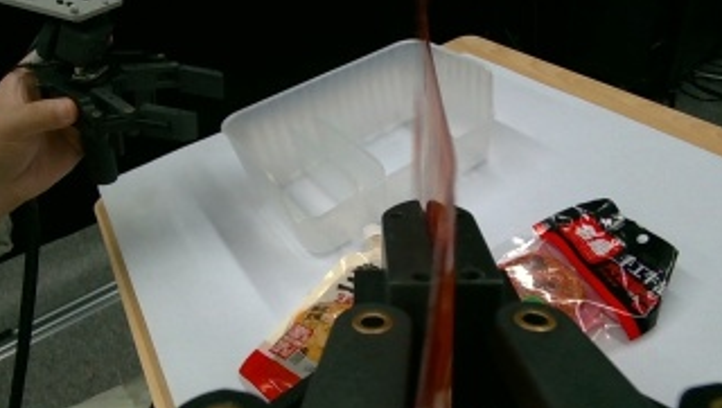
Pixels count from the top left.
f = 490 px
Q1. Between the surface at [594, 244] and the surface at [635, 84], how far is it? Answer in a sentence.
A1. The real-world distance between the surface at [635, 84] and the surface at [594, 244] is approximately 157.4cm.

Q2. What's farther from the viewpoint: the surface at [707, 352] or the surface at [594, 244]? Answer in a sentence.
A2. Between the surface at [707, 352] and the surface at [594, 244], the object deeper in the scene is the surface at [594, 244].

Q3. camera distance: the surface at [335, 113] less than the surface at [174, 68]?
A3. no

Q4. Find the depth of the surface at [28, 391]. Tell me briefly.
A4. The camera is separated from the surface at [28, 391] by 123.1cm.

